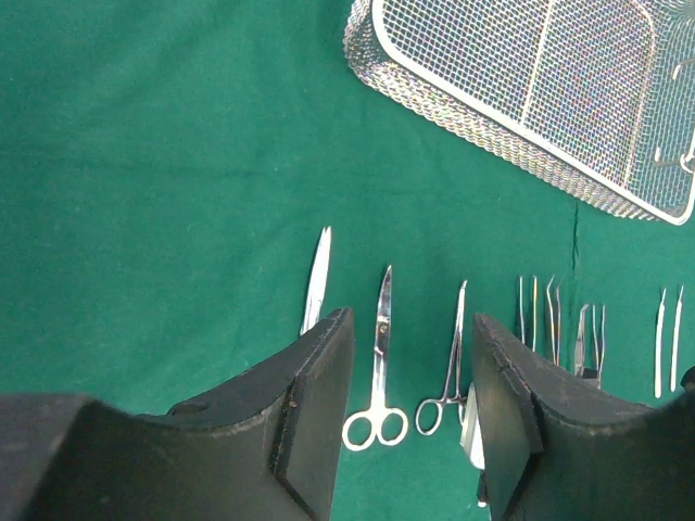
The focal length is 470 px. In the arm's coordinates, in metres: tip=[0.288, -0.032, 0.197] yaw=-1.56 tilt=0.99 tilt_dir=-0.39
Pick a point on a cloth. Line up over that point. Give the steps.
Cloth: at (176, 132)
Going straight down, the gripper lands at: (271, 293)
Error right in the image ≈ -0.057 m
Error up in the image ≈ 0.095 m
Image right, in the arm's axes = (cos(yaw), sin(yaw)) = (cos(-1.56), sin(-1.56)) = (0.011, -1.000)
Image up, in the arm's axes = (-sin(yaw), cos(yaw)) = (1.000, 0.011)
Move = error right × image right + error up × image up = -0.057 × (0.011, -1.000) + 0.095 × (1.000, 0.011) = (0.094, 0.058) m
New position = tip + move = (0.288, -0.032) + (0.094, 0.058) = (0.382, 0.026) m
Distance to move = √(0.094² + 0.058²) = 0.110 m
Already lined up (within 0.02 m)? 0.110 ≥ 0.02, so no
